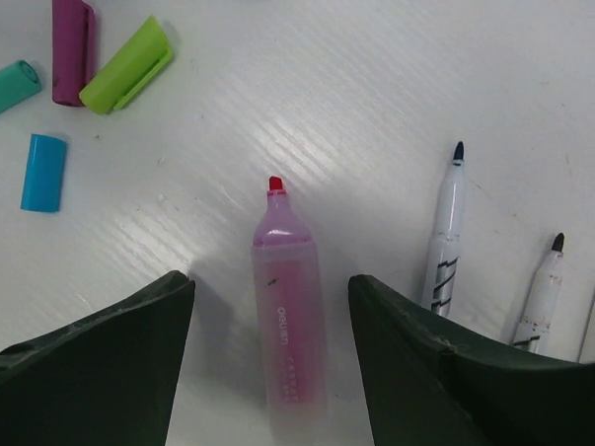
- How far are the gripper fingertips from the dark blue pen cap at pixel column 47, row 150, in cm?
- The dark blue pen cap at pixel column 47, row 150 is 10.2 centimetres away.
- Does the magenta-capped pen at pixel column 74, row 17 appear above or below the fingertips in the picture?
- The magenta-capped pen at pixel column 74, row 17 appears above the fingertips in the picture.
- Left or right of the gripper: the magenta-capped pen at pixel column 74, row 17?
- The magenta-capped pen at pixel column 74, row 17? left.
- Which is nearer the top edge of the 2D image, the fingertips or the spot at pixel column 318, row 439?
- The fingertips are nearer the top of the 2D image than the spot at pixel column 318, row 439.
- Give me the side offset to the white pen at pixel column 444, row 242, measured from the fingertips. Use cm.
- It comes to 6.4 centimetres right.
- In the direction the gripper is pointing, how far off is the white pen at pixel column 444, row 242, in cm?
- That'd be 0.8 centimetres.
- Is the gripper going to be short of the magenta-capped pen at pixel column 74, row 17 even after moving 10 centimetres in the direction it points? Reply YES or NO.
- NO
